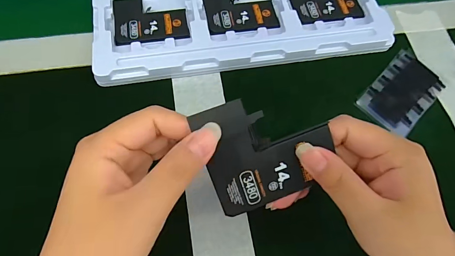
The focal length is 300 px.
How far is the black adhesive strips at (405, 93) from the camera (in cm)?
32.3
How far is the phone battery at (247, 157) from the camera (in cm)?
18.2
